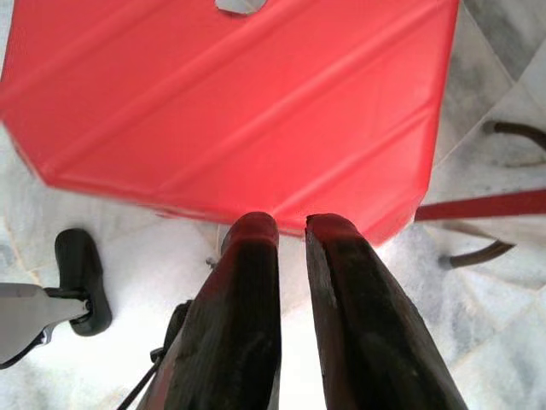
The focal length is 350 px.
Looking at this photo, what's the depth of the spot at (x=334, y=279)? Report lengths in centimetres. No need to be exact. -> ~7 centimetres.
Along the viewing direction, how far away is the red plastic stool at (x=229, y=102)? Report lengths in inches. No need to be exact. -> ~8 inches.
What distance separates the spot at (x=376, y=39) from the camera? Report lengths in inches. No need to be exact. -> ~8 inches.
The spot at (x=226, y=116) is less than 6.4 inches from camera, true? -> No.
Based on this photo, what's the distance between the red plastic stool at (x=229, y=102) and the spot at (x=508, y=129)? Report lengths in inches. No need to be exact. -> ~24 inches.
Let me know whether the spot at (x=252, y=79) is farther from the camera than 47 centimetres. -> No.
